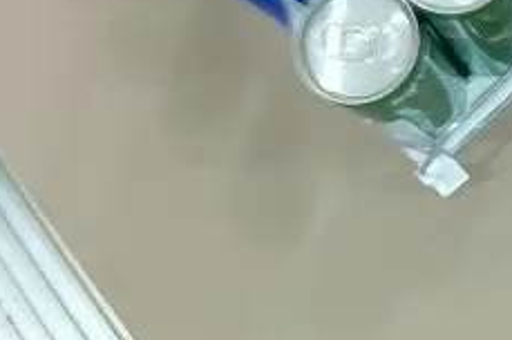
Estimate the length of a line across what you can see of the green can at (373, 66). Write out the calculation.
Physical size: about 4.8 cm
Opposite edges: (329, 100), (423, 28)
Size in pixels = sqrt((423 - 329)^2 + (100 - 28)^2) = 118 px
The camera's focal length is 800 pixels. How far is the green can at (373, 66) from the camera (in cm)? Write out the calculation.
Distance = focal length * physical size / size in pixels = 800 * 4.8 / 118 = 32.5 cm
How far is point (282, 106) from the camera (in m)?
0.48
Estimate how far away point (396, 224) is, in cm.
46.1
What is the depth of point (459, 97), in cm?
41.8
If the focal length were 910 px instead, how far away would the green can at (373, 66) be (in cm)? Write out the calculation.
Distance = focal length * physical size / size in pixels = 910 * 4.8 / 118 = 37.0 cm
